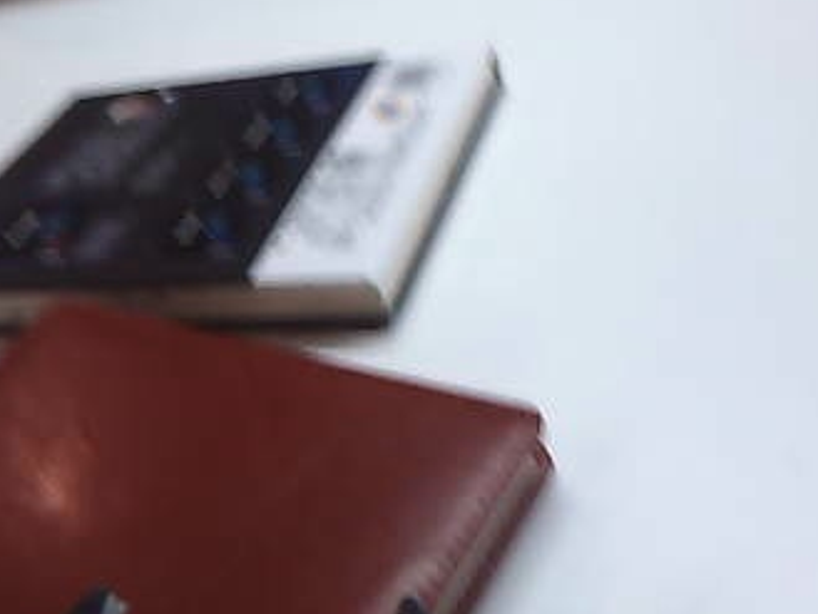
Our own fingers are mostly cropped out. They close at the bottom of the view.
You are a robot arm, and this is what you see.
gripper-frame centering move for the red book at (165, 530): 4.8 cm left / 17.8 cm down
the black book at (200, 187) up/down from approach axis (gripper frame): 18.4 cm down
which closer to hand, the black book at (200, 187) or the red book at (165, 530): red book
